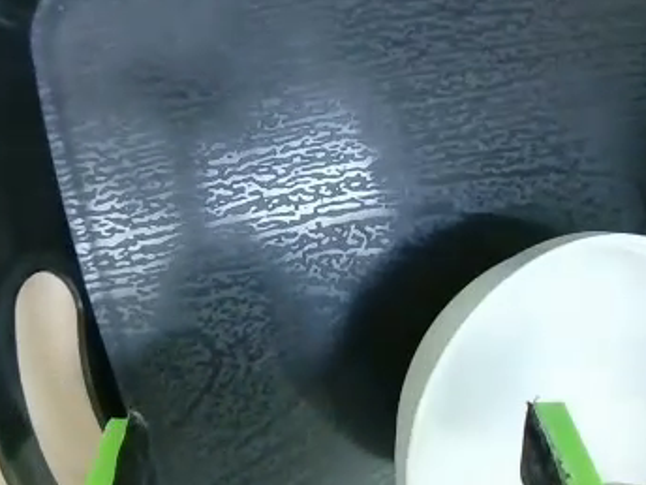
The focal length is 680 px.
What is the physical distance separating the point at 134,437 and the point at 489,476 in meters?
0.10

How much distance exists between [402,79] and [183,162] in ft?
0.23

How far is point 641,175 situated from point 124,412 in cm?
19.3

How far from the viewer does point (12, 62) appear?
171 mm

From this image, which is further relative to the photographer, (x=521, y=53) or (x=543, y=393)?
(x=521, y=53)

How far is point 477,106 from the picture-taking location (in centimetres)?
21.1

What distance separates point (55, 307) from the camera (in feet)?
0.62

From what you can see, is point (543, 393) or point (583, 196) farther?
point (583, 196)

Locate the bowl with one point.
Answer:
(588, 405)

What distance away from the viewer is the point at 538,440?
12.4cm

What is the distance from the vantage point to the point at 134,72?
18.7cm

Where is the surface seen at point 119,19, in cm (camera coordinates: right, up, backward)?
(-6.0, 6.3, -18.4)

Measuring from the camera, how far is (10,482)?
15.6cm

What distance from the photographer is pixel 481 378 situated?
0.18 m

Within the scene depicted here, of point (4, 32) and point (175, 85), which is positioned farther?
point (175, 85)

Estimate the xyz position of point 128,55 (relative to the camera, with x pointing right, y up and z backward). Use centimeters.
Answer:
(-5.6, 5.3, -18.6)

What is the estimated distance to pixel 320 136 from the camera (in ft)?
0.66

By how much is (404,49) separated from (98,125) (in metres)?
0.10
